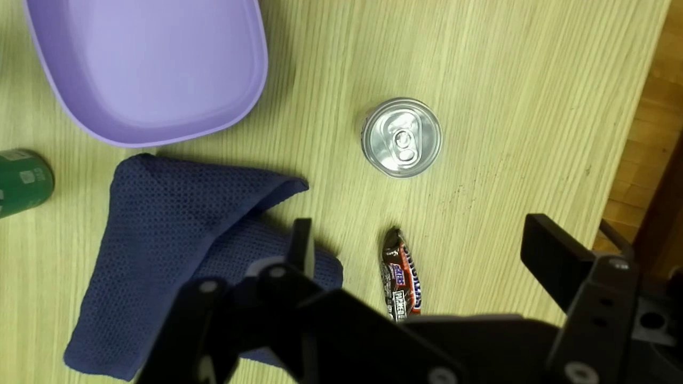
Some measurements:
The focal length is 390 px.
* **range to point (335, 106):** 358 mm
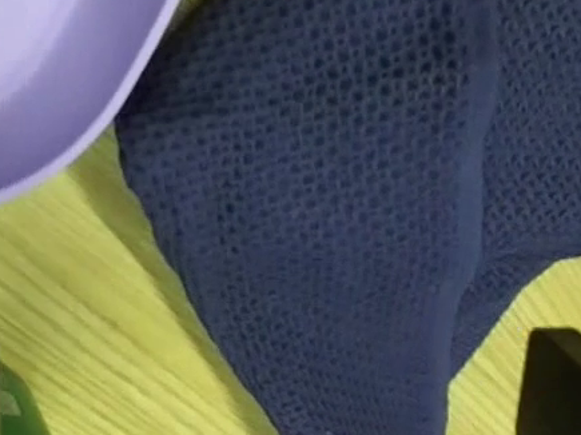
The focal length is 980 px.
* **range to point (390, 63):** 299 mm
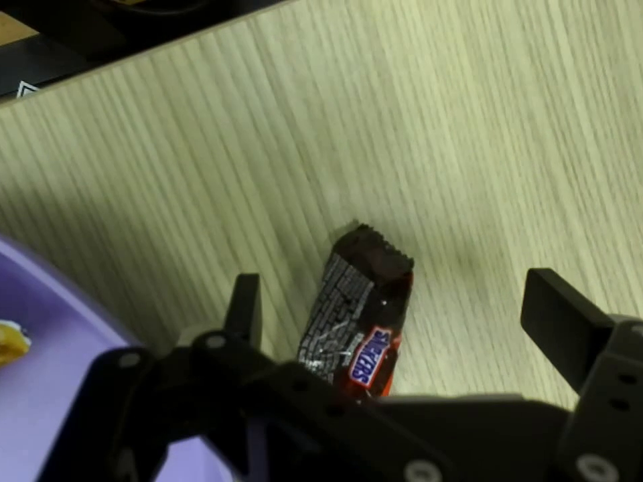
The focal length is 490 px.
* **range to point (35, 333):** 174 mm
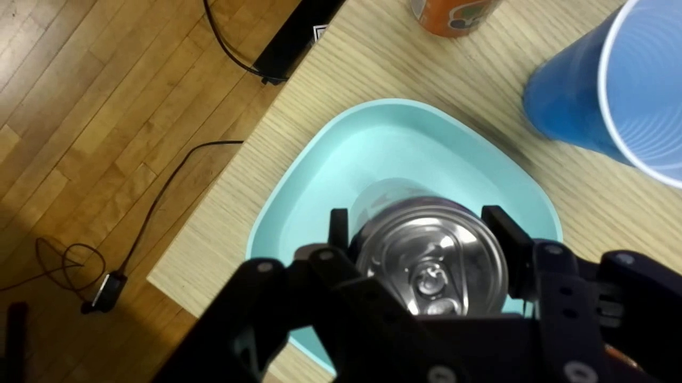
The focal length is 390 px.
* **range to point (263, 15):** 965 mm
